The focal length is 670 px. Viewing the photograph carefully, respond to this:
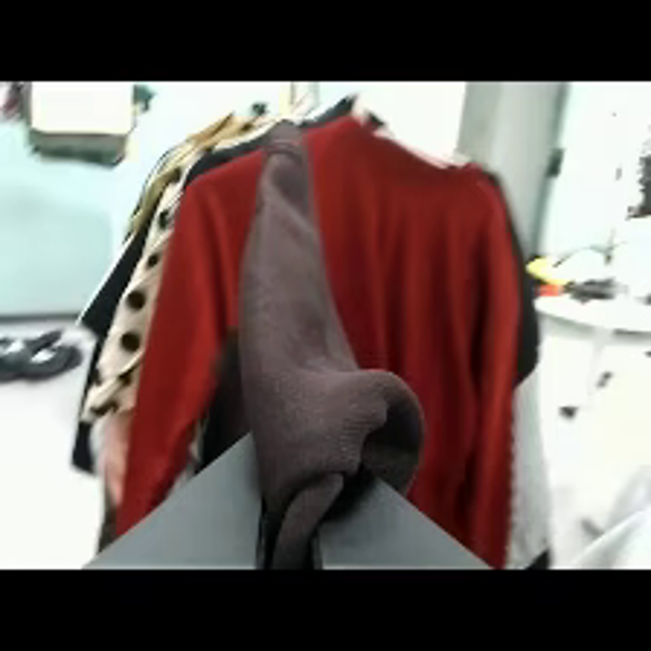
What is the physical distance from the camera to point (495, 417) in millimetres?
1016

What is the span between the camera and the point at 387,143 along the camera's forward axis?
0.90 meters

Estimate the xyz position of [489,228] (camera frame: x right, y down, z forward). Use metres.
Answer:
(0.311, -0.200, 1.001)

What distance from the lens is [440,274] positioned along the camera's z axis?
3.210 ft

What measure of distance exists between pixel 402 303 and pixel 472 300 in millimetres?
136

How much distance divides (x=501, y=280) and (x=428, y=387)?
20.0 centimetres

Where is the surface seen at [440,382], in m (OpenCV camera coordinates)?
(0.241, 0.032, 1.018)

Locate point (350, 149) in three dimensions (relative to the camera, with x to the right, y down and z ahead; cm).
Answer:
(8.9, -28.1, 88.4)

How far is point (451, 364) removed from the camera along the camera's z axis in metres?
1.01

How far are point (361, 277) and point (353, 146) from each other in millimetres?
173

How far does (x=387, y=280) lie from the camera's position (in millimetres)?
939

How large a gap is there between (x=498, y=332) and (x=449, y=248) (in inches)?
6.29

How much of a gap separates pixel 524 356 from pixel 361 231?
38.7cm

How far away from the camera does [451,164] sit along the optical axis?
0.96 m

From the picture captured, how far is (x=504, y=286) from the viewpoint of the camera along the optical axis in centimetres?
102.7

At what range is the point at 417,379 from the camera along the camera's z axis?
1000 mm

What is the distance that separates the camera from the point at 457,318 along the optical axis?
39.44 inches
